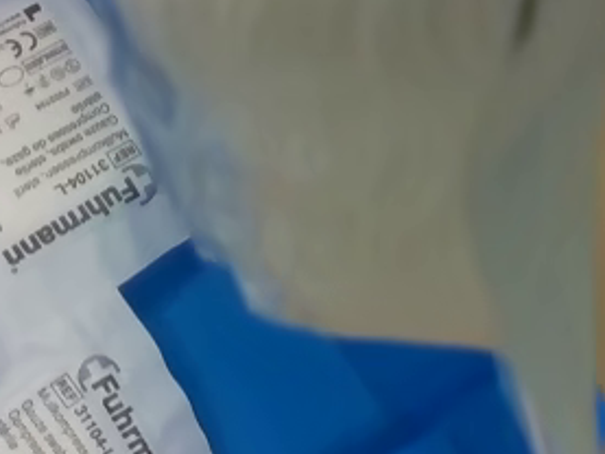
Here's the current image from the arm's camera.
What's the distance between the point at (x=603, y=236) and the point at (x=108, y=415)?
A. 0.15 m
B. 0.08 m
A
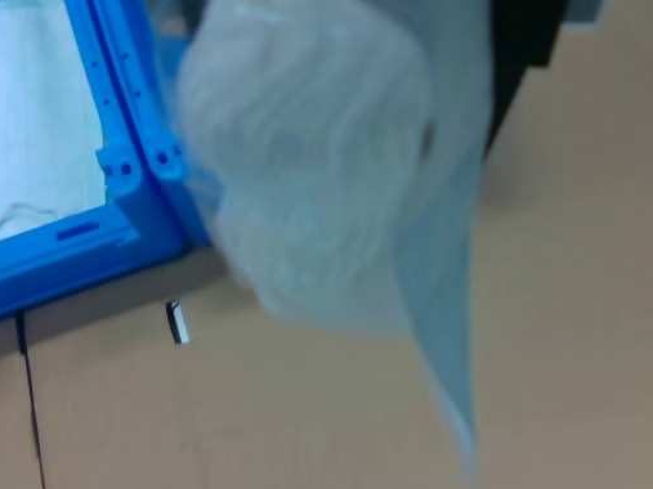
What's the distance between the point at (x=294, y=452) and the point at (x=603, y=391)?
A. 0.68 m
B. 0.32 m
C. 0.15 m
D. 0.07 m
C
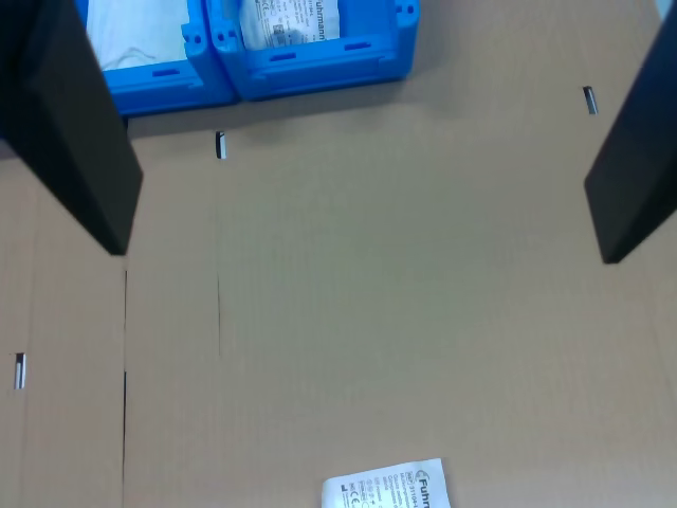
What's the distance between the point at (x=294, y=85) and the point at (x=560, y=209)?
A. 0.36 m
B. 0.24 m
B
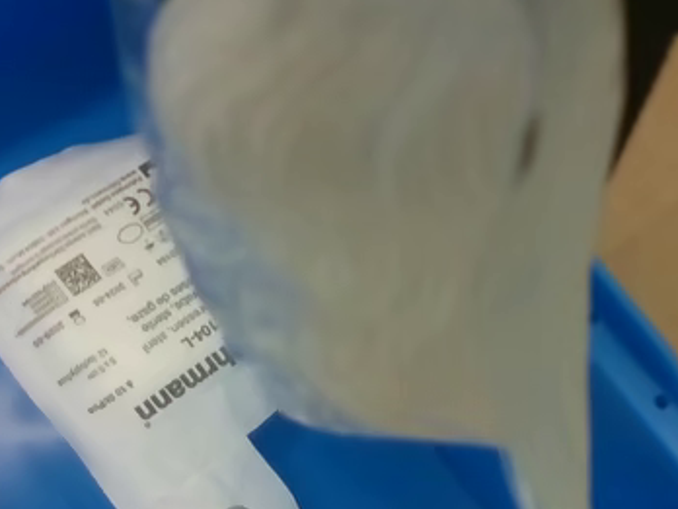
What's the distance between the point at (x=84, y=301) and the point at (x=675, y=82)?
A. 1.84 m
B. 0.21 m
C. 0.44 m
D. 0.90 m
B
